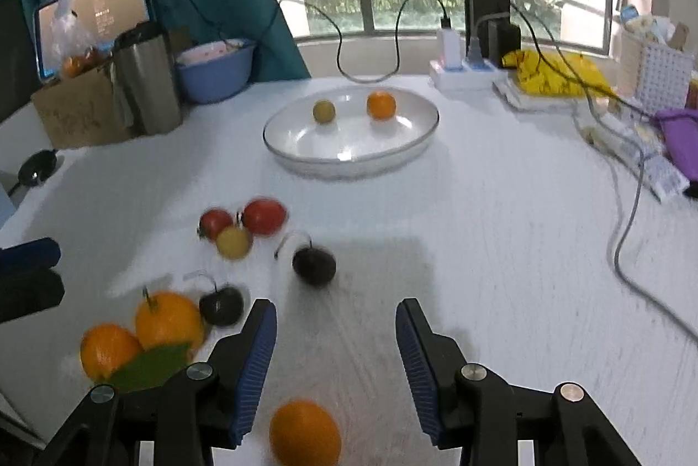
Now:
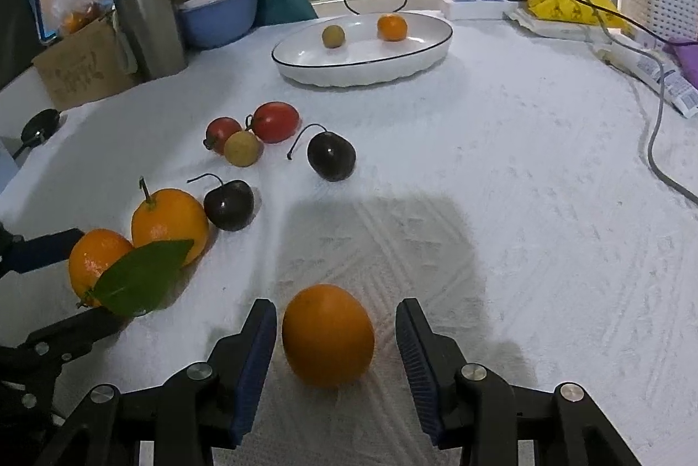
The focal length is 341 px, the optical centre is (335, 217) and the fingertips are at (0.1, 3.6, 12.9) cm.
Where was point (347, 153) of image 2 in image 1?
[328, 266]
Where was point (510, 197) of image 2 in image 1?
[475, 310]
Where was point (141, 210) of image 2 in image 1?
[143, 310]
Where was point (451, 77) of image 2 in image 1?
[435, 167]
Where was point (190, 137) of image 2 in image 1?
[181, 206]
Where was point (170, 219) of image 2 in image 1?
[171, 323]
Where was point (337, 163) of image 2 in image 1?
[319, 275]
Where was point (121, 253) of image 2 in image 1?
[129, 351]
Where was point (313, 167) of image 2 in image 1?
[298, 275]
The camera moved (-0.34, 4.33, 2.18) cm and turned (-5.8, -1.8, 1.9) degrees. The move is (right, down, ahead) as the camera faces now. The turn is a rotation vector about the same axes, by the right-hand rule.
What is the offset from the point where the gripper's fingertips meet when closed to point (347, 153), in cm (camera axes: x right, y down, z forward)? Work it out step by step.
Match in image 1: (328, 266)
Lens distortion: small
With the camera's turn undone = (328, 266) rotated by (5.8, 1.8, -1.9) degrees = (340, 231)
Parallax in y = 231 − 153 = 78 px
Pixels from centre = 231 − 217 = 14 px
Depth = (focal length × move down − pixels from centre × move ahead) / parallax = (341 × 4.33 − 14 × 2.18) / 78 = (1476.53 − 30.52) / 78 = 1446.01 / 78 = 18.5 cm
Right of the camera = (x − centre x) × depth / focal length = (347 − 335) × 18.5 / 341 = 0.7 cm
Down from the camera = (y − centre y) × depth / focal length = (153 − 217) × 18.5 / 341 = -3.5 cm
Offset = (right, down, depth) − fingertips = (0.7, -3.5, 18.5) − (0.1, 3.6, 12.9) = (0.6, -7.1, 5.6) cm
Would the fingertips close on that exact spot? no
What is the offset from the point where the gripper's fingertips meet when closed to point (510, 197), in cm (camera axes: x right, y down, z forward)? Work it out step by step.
Match in image 1: (475, 310)
Lens distortion: too large to triangulate
Estimated depth ≈ 16.0 cm
Right of the camera ≈ 9.1 cm
Down from the camera ≈ -1.0 cm
Offset = (right, down, depth) − fingertips = (9.1, -1.0, 16.0) − (0.1, 3.6, 12.9) = (9.0, -4.6, 3.1) cm
Would the fingertips close on that exact spot? no
